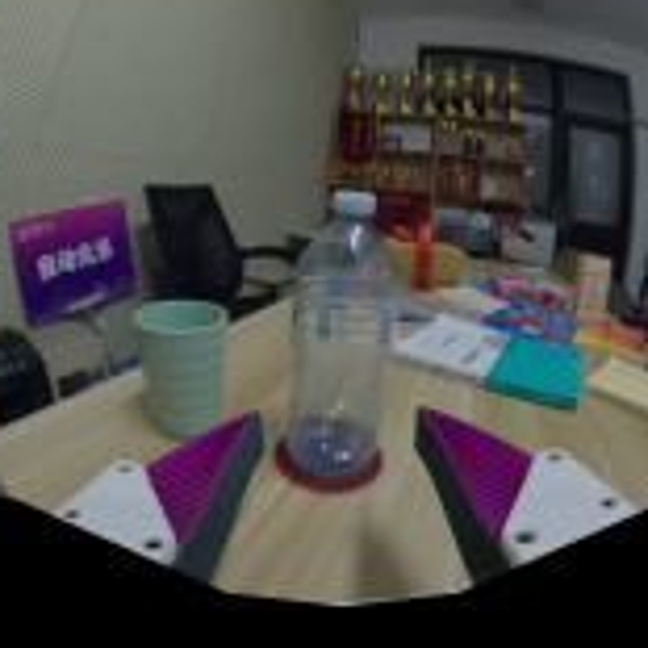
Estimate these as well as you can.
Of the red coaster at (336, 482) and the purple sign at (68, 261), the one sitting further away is the purple sign.
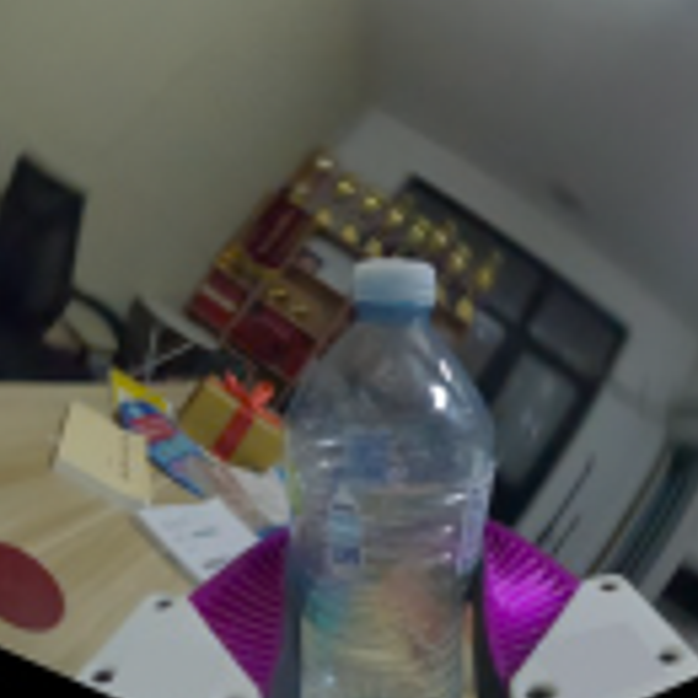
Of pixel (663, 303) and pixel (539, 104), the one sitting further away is pixel (663, 303).
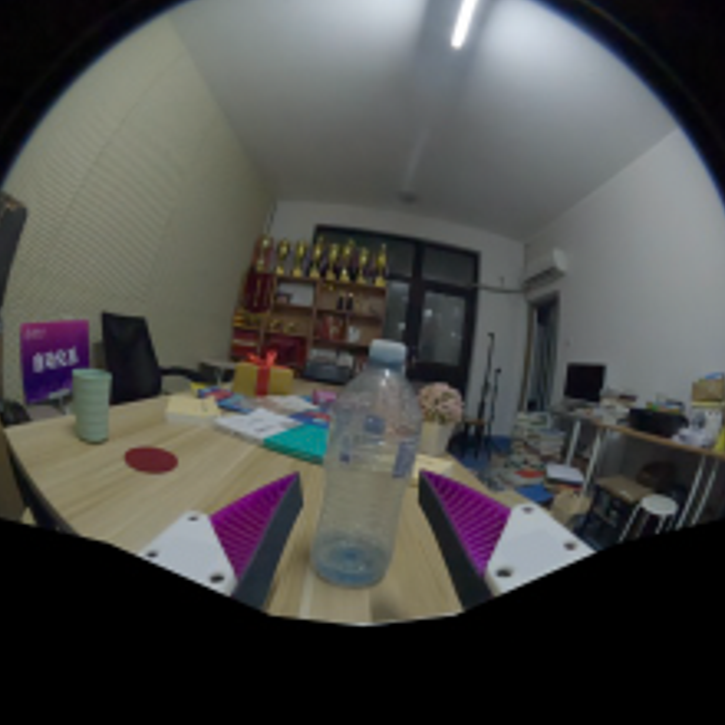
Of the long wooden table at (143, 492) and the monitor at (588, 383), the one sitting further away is the monitor.
